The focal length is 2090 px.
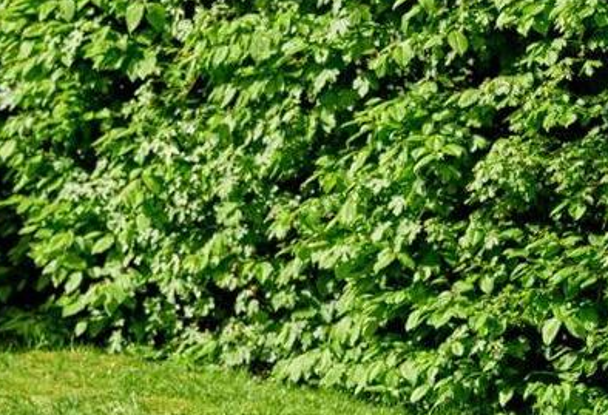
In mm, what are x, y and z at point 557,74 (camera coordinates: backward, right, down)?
(-8308, 1002, -524)

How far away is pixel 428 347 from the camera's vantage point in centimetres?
903

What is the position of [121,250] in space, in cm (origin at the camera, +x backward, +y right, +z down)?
(-997, -88, 21)

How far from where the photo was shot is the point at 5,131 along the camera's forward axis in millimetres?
10385

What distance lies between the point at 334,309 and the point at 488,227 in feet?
3.37

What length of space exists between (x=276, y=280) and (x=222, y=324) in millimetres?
591

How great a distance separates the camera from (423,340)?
9036mm

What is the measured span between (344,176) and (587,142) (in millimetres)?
1156

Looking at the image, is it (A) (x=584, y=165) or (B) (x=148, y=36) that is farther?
(B) (x=148, y=36)

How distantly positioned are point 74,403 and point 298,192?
1428 mm

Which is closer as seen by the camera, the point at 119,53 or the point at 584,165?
the point at 584,165

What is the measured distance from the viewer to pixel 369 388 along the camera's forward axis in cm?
899

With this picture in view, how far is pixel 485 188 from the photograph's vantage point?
847 cm

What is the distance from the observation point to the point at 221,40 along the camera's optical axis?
935 cm

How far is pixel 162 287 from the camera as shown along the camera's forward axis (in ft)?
32.1

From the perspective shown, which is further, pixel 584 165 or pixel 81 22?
pixel 81 22

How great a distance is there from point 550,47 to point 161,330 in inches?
105

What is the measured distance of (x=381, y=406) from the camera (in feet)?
29.5

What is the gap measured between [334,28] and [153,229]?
1.49m

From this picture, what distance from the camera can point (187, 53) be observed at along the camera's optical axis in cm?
965

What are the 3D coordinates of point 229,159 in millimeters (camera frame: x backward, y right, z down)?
(-9397, -337, -215)
